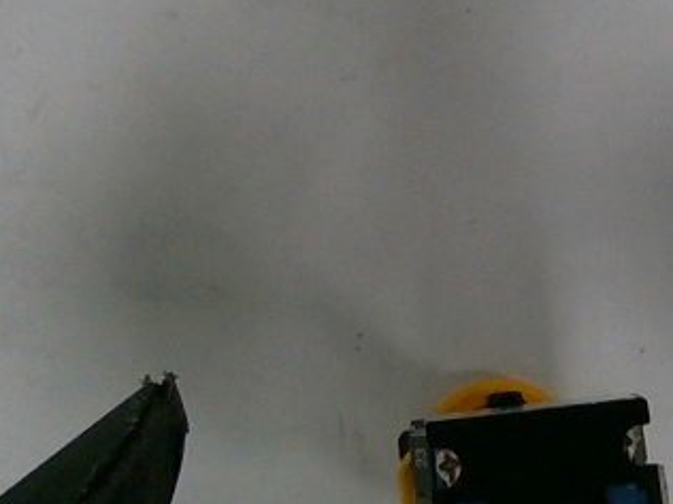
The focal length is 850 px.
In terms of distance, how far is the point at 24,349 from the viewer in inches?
7.93

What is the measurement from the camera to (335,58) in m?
0.209

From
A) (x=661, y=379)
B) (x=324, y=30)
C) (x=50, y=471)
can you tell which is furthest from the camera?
(x=324, y=30)

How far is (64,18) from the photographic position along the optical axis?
0.215 meters

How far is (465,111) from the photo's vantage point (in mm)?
204

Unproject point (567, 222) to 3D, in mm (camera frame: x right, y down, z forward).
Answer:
(55, -7, 198)

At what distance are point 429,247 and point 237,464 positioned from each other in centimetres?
6.5

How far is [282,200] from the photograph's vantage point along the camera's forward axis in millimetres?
203

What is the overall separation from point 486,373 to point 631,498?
0.252 ft

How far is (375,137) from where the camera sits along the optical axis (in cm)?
20.4

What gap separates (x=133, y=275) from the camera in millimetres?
202

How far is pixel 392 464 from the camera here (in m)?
0.191

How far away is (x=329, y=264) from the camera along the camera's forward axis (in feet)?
0.655

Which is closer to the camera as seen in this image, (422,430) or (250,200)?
(422,430)

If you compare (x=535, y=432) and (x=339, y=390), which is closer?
(x=535, y=432)

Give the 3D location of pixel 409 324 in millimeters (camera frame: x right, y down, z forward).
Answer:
(17, 17, 196)

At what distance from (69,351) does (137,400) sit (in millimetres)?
110

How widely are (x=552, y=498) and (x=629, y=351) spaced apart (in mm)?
83

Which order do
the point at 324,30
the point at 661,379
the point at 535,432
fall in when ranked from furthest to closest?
the point at 324,30 > the point at 661,379 > the point at 535,432

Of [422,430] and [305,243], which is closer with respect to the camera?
[422,430]

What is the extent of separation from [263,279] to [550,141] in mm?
76

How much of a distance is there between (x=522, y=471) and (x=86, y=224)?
126mm

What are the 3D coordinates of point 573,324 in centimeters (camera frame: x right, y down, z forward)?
(5.5, 1.7, 19.3)
